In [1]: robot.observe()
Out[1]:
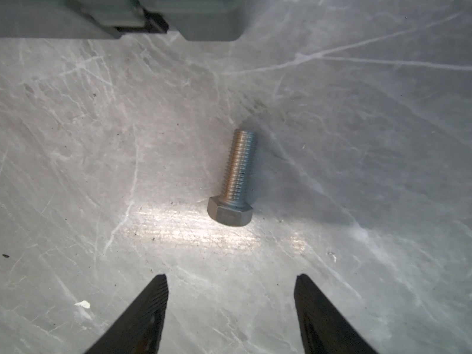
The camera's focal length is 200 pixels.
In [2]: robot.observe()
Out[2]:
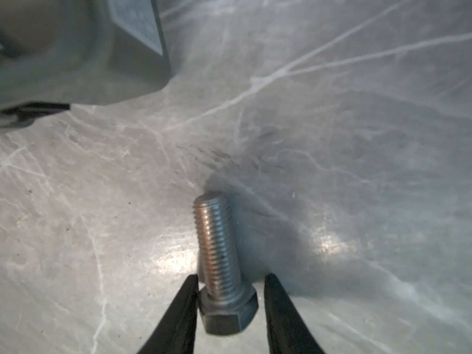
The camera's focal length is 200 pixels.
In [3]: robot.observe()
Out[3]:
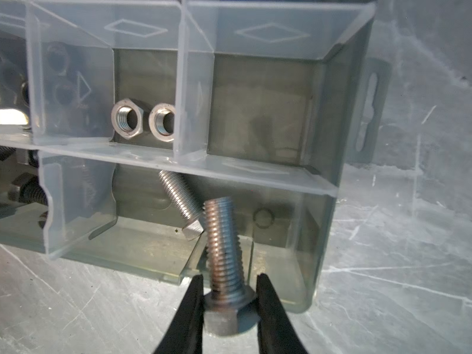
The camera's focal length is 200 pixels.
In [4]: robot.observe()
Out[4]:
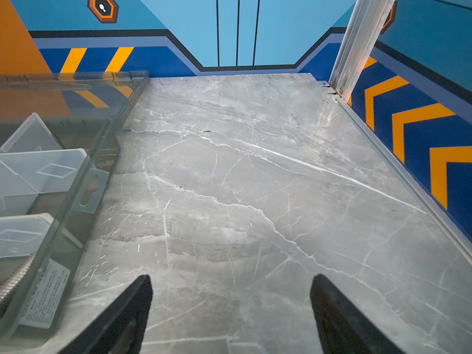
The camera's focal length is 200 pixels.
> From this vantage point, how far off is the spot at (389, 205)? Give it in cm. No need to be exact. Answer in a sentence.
The spot at (389, 205) has a depth from the camera of 22 cm.
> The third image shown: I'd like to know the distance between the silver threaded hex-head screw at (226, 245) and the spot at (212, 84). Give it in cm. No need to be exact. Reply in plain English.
Straight-line distance, the silver threaded hex-head screw at (226, 245) to the spot at (212, 84): 10 cm.
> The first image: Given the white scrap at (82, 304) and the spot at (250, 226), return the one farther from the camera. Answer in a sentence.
Between the white scrap at (82, 304) and the spot at (250, 226), the object deeper in the scene is the white scrap at (82, 304).
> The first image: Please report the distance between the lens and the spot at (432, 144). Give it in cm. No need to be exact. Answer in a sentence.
From where the picture was taken, the spot at (432, 144) is about 11 cm away.
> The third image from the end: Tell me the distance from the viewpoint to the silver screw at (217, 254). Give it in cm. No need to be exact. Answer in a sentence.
The camera is separated from the silver screw at (217, 254) by 8 cm.
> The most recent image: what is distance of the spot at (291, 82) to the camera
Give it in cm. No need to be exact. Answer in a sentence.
Looking through the camera, the spot at (291, 82) is about 40 cm away.
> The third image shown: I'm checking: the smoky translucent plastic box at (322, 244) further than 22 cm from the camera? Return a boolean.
False
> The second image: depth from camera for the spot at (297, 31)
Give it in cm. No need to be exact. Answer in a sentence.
The picture puts the spot at (297, 31) at a depth of 7 cm.
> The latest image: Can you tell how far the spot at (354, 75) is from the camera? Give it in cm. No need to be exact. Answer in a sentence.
The spot at (354, 75) sits 41 cm from the camera.
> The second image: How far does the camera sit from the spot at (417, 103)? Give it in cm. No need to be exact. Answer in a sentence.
The distance between the lens and the spot at (417, 103) is 7 cm.
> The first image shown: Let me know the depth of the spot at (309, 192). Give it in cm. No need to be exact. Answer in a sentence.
The z-distance from the camera to the spot at (309, 192) is 12 cm.
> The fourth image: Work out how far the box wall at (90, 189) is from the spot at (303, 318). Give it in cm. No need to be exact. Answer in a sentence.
As the crow flies, the box wall at (90, 189) to the spot at (303, 318) is 20 cm.
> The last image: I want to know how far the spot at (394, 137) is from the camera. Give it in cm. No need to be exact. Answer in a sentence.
From the lens, the spot at (394, 137) is about 35 cm away.
